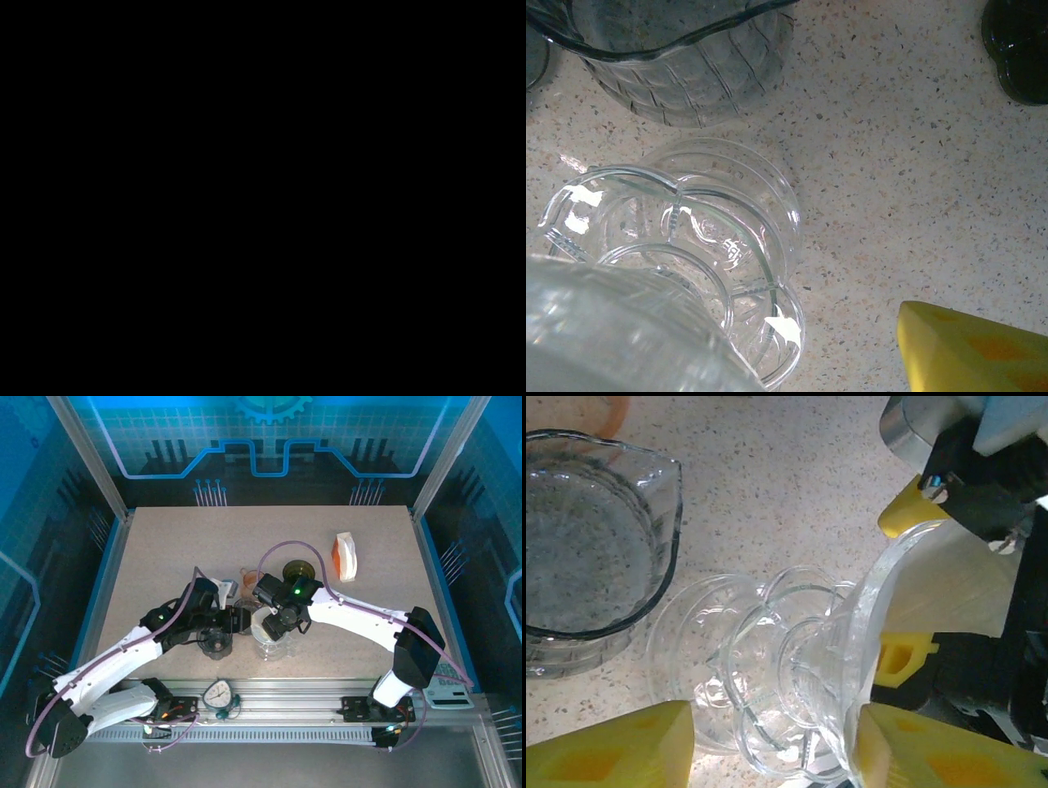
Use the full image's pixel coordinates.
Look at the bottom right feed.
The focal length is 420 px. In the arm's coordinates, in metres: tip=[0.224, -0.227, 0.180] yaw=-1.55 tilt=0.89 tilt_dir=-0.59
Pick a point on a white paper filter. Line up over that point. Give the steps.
White paper filter: pixel (953, 592)
Where the gripper would land: (601, 687)
Gap right in the image ≈ 0.071 m
Gap up in the image ≈ 0.037 m
Image right, in the arm's axes = (cos(yaw), sin(yaw)) = (cos(-1.55), sin(-1.55)) = (0.021, -1.000)
Image up, in the arm's axes = (-sin(yaw), cos(yaw)) = (1.000, 0.021)
Move = gap right × image right + gap up × image up = 0.071 × (0.021, -1.000) + 0.037 × (1.000, 0.021) = (0.038, -0.070) m
Target = tip + move = (0.224, -0.227) + (0.038, -0.070) = (0.262, -0.297) m
Distance to move = √(0.038² + (-0.070)²) = 0.080 m
Lined up to begin with (within 0.02 m)? 0.080 ≥ 0.02, so no
